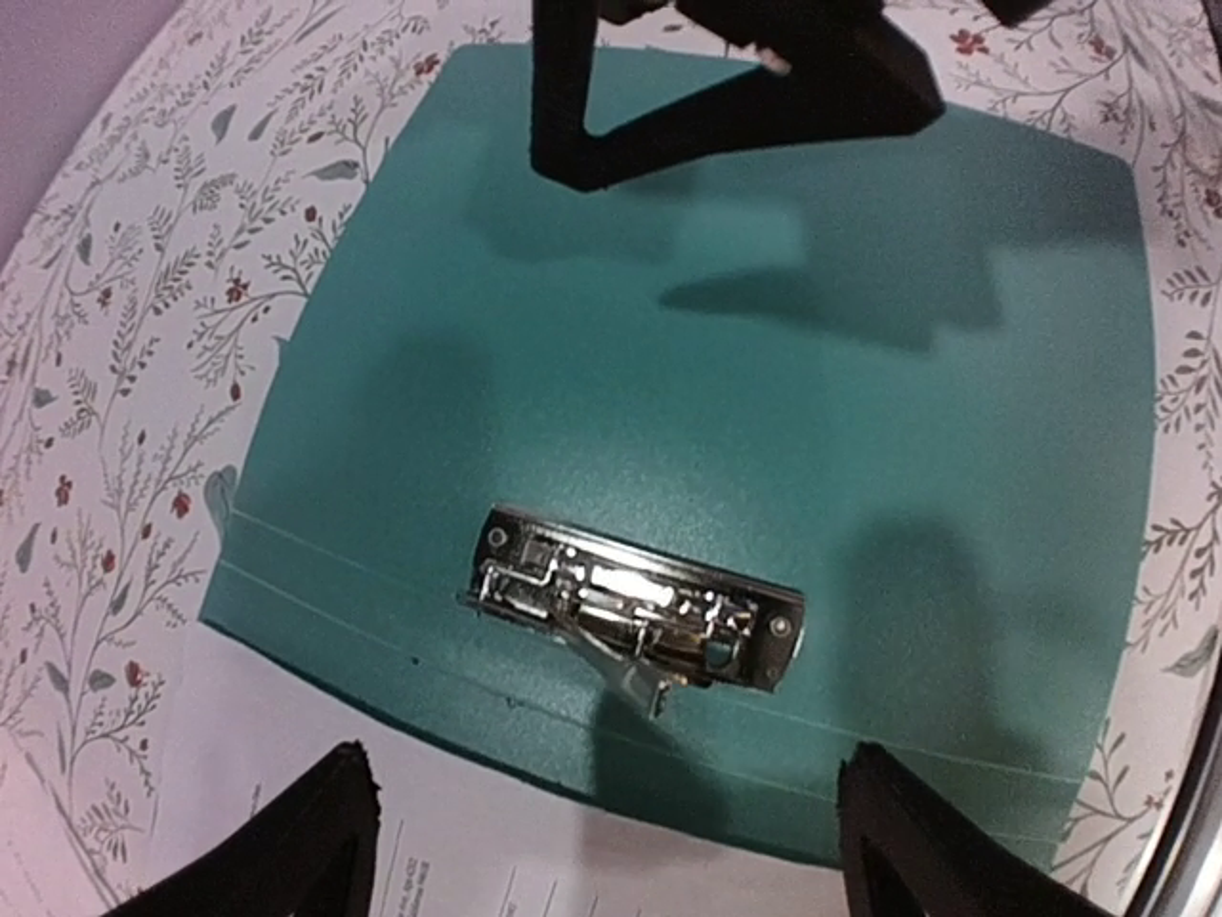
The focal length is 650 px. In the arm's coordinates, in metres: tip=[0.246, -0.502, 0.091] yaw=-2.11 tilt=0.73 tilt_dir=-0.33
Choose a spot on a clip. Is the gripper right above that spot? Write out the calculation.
Clip: at (655, 619)
Spot straight below the gripper: (663, 715)
Offset right in the picture ≈ -0.002 m
Offset up in the picture ≈ 0.028 m
Picture right, in the arm's axes = (cos(yaw), sin(yaw)) = (cos(-2.11), sin(-2.11)) = (-0.513, -0.858)
Picture up, in the arm's axes = (-sin(yaw), cos(yaw)) = (0.858, -0.513)
Move = offset right × picture right + offset up × picture up = -0.002 × (-0.513, -0.858) + 0.028 × (0.858, -0.513) = (0.025, -0.013) m
Goal = tip + move = (0.246, -0.502) + (0.025, -0.013) = (0.271, -0.515) m
Length of the move = √(0.025² + (-0.013)²) = 0.028 m
Lined up (within 0.02 m)? 0.028 ≥ 0.02, so no
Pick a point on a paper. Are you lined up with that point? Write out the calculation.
Paper: at (478, 841)
Spot straight below the gripper: (663, 715)
Offset right in the picture ≈ -0.056 m
Offset up in the picture ≈ -0.043 m
Picture right, in the arm's axes = (cos(yaw), sin(yaw)) = (cos(-2.11), sin(-2.11)) = (-0.513, -0.858)
Picture up, in the arm's axes = (-sin(yaw), cos(yaw)) = (0.858, -0.513)
Move = offset right × picture right + offset up × picture up = -0.056 × (-0.513, -0.858) + (-0.043) × (0.858, -0.513) = (-0.008, 0.070) m
Goal = tip + move = (0.246, -0.502) + (-0.008, 0.070) = (0.238, -0.432) m
Length of the move = √((-0.008)² + 0.070²) = 0.070 m
Lined up (within 0.02 m)? 0.070 ≥ 0.02, so no
